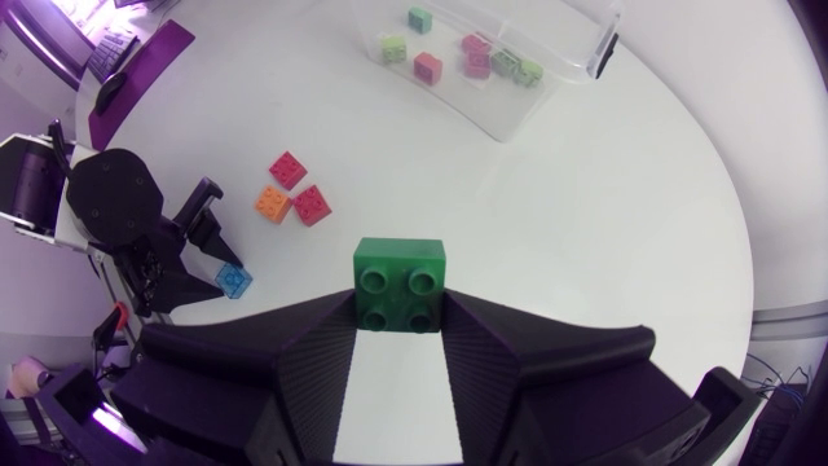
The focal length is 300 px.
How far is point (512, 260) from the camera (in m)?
0.30
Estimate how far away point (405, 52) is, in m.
0.30
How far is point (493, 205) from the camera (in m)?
0.32
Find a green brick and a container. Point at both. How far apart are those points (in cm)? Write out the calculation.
Green brick: pixel (403, 281), depth ≈ 9.4 cm
Container: pixel (568, 58), depth ≈ 15.6 cm
Gap in the image plane ≈ 17.1 cm
Depth gap = 15.6 − 9.4 = 6.2 cm
Total distance = √(gap in the image plane² + depth gap²) = √(17.1² + 6.2²) = 18.2 cm
